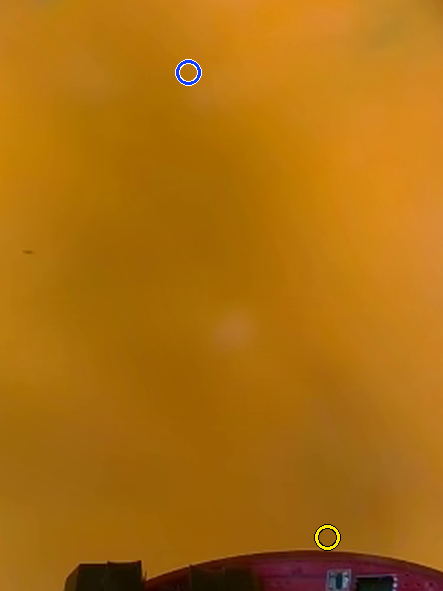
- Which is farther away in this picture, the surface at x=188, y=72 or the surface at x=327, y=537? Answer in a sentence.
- Checking the surface at x=188, y=72 against the surface at x=327, y=537, the farther from the camera turns out to be the surface at x=327, y=537.
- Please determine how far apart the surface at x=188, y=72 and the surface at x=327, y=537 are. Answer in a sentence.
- The segment joining the surface at x=188, y=72 and the surface at x=327, y=537 has a length of 13.5 cm.
